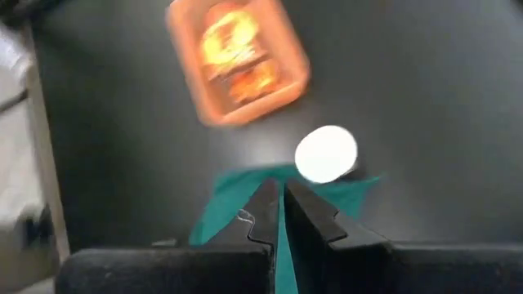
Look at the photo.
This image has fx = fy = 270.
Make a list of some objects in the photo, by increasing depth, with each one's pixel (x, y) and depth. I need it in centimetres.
1. white round lid: [327, 153]; 23.3 cm
2. orange plastic container: [243, 61]; 34.4 cm

